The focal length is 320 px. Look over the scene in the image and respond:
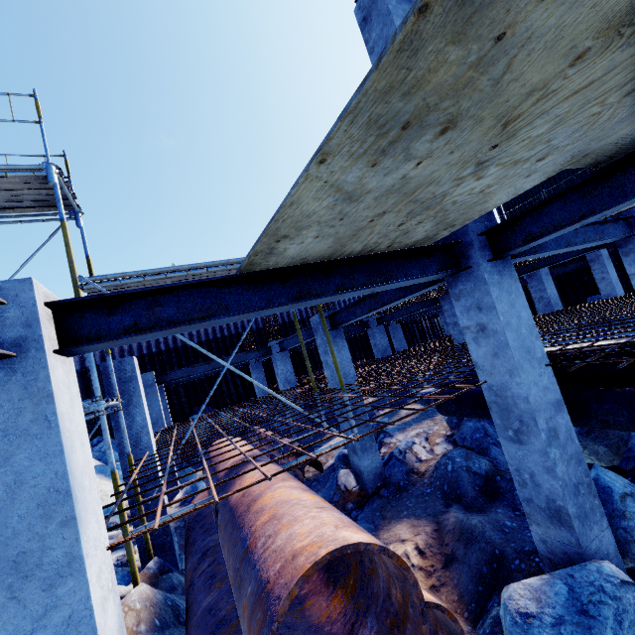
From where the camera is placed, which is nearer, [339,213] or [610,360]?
[339,213]

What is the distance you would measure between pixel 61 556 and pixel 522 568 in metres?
5.63

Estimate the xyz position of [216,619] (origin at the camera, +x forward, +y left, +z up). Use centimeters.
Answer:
(353, 112, -336)

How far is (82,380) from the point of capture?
18297mm

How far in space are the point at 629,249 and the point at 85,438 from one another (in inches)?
371

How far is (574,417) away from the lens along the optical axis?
526 centimetres

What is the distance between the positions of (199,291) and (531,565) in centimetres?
580

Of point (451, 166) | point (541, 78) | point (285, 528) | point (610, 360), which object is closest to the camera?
point (541, 78)

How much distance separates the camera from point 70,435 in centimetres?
224

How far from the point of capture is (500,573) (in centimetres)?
477

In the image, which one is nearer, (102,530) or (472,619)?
(102,530)

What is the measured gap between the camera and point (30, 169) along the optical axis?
522 centimetres

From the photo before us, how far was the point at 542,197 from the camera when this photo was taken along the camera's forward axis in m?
20.1

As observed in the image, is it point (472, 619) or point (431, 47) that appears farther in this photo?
point (472, 619)

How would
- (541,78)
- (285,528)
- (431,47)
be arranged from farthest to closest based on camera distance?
(285,528)
(541,78)
(431,47)

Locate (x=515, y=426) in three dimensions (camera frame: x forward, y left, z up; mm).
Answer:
(4031, -2513, -1379)

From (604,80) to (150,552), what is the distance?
825cm

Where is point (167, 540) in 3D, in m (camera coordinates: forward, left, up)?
(6.23, 2.95, -4.37)

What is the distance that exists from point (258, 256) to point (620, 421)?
19.0 feet

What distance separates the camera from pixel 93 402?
4773 mm

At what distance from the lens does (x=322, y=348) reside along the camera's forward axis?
870cm

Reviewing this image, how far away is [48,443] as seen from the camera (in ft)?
6.69

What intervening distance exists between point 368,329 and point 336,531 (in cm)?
1321
